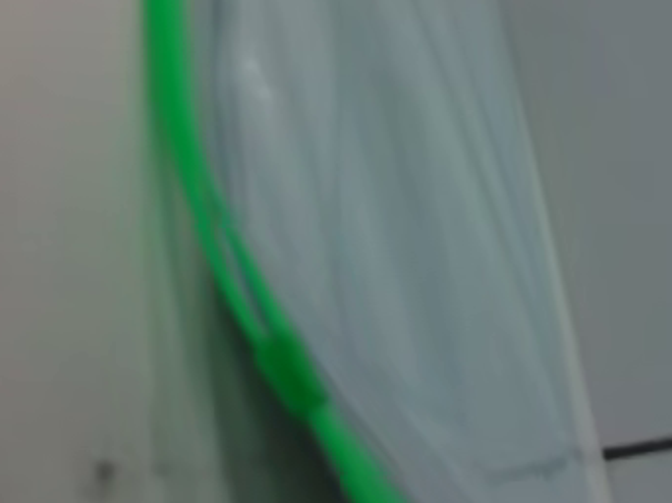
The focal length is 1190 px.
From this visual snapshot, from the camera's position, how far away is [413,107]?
33.6 centimetres

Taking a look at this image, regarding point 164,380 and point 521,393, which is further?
point 521,393

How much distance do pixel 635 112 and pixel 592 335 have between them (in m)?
0.09

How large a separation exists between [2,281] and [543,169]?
350mm

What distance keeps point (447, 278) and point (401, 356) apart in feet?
0.17

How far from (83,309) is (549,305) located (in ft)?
0.93

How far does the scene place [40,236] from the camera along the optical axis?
0.555 ft

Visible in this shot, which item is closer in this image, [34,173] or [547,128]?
[34,173]

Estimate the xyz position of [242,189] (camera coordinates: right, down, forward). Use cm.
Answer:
(-1.8, -1.2, 22.3)

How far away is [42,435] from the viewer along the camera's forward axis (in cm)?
15.9

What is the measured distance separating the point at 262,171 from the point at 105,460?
0.256ft

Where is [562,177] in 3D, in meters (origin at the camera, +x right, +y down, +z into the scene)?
(0.092, -0.030, 0.478)

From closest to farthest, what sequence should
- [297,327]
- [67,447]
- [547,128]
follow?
[67,447], [297,327], [547,128]

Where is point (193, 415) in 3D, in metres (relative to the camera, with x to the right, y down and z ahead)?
(-0.023, 0.026, 0.192)

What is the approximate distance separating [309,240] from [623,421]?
0.24 metres

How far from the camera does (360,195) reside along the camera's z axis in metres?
0.28

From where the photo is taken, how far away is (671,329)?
0.45 metres

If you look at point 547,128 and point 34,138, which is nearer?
point 34,138

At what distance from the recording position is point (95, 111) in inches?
7.44

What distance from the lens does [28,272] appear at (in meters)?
0.17

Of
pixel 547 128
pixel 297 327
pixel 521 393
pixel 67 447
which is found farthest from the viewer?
pixel 547 128

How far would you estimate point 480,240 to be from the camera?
1.207ft

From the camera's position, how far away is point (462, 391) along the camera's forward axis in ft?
1.04
